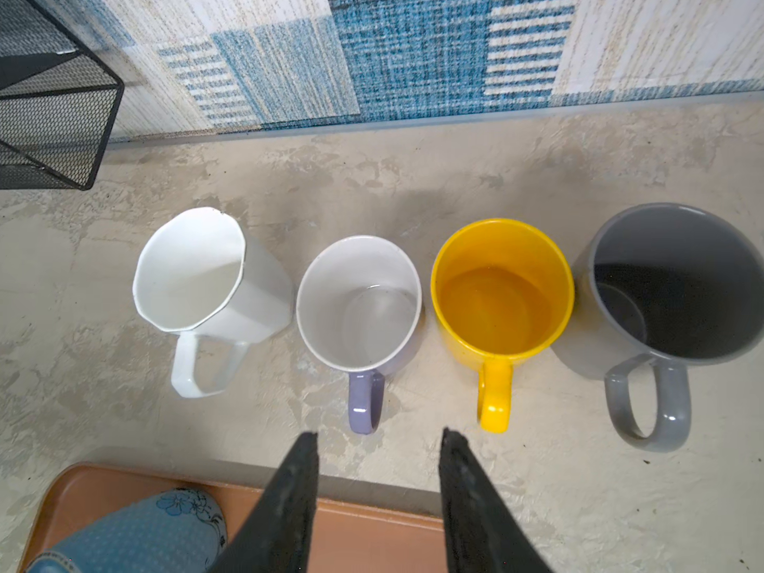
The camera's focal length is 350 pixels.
Which gripper side, right or left, should face the grey mug near (674,281) for a sideways push, as the camera sees it? right
Suppose the image is a map with north at the top. Is the blue flowered mug near (164,535) north of the yellow mug near (504,266)? no
Looking from the camera, should the label 'the grey mug near (674,281) is on the left of the blue flowered mug near (164,535)' be rejected? yes
If the photo were a map with north at the top, would the grey mug near (674,281) be south of the blue flowered mug near (164,535)? no
To make the white mug near (359,307) bump the yellow mug near (504,266) by a sideways shove, should the shove go leftward or rightward, as the camera sees it? rightward
Suppose a light puff of air blows the white mug near (359,307) slightly toward the camera's right. Do the white mug near (359,307) and the blue flowered mug near (164,535) end up further apart or closer together? further apart
